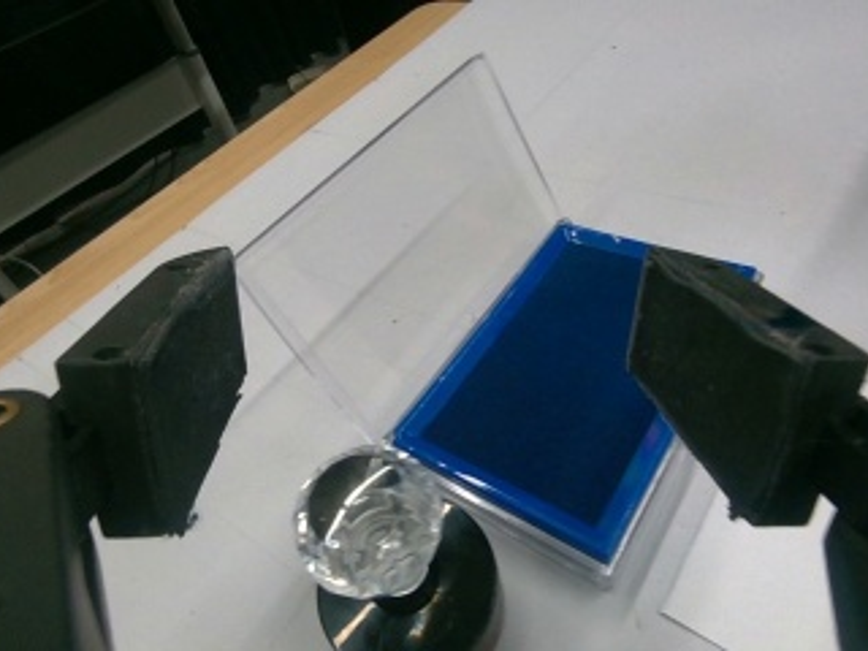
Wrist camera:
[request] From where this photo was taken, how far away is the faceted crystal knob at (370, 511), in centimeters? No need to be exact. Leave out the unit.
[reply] 13
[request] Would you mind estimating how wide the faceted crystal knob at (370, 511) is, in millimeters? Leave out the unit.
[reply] 32
